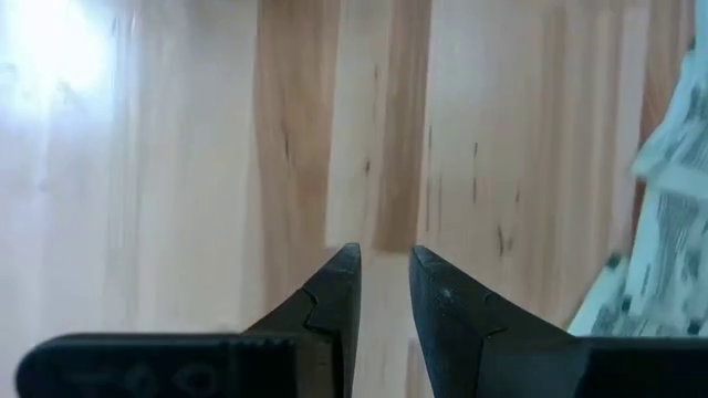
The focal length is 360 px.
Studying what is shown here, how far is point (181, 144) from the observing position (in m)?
0.19

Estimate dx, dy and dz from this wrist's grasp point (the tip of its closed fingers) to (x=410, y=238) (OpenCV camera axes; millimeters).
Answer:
(15, -2, 56)

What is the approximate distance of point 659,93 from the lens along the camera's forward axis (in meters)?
0.14

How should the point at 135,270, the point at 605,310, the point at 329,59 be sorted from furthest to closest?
1. the point at 135,270
2. the point at 329,59
3. the point at 605,310

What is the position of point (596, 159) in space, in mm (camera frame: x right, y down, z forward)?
(100, -18, 149)

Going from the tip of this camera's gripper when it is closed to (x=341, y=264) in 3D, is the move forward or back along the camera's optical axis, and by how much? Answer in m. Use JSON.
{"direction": "back", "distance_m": 0.018}

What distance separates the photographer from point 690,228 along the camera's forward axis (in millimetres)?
138

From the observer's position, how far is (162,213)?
195mm

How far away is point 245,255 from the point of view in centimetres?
18.4

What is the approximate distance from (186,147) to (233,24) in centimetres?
6.9

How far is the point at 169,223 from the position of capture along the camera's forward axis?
0.636 ft

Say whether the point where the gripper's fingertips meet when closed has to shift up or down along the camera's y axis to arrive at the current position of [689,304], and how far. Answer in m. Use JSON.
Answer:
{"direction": "down", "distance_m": 0.021}

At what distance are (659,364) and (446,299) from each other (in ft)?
0.14

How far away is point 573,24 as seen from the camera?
0.494 ft

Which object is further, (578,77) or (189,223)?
(189,223)

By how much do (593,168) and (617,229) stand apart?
1.06 inches

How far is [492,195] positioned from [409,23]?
88mm

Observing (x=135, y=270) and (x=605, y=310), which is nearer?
(x=605, y=310)

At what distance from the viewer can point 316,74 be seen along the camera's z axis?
0.18m

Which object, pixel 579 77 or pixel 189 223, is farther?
pixel 189 223

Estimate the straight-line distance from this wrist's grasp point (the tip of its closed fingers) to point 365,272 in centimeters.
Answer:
6.3

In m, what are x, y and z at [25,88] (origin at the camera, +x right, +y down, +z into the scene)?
(-0.203, -0.070, 0.218)

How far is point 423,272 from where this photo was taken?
0.09m

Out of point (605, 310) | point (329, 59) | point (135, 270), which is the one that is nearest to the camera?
point (605, 310)

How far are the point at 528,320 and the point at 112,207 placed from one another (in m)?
0.22

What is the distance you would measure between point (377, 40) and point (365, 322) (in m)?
0.13

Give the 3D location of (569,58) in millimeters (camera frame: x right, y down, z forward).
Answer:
(90, -61, 151)
